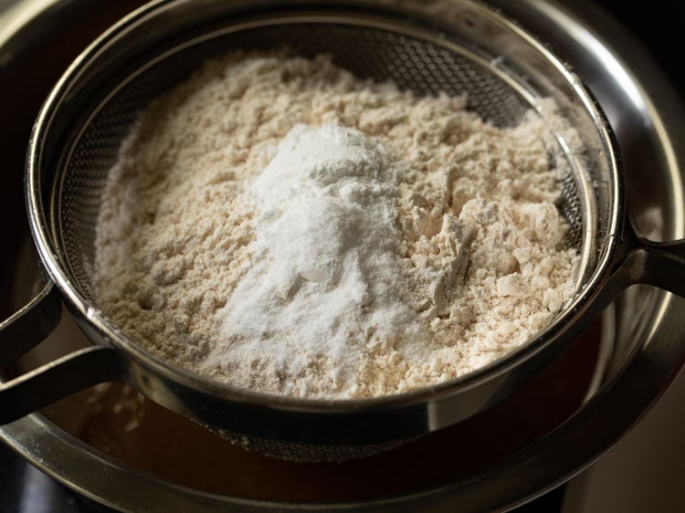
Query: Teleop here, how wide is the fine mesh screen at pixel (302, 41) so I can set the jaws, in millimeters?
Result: Around 169 millimeters across.
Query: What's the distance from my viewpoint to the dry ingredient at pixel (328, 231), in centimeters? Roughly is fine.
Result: Somewhere near 33 centimeters.
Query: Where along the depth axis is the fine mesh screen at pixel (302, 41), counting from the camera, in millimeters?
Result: The camera is 415 millimeters from the fine mesh screen at pixel (302, 41).
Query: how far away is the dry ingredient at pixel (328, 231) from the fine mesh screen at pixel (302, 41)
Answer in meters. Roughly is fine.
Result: Estimated: 0.11 meters.
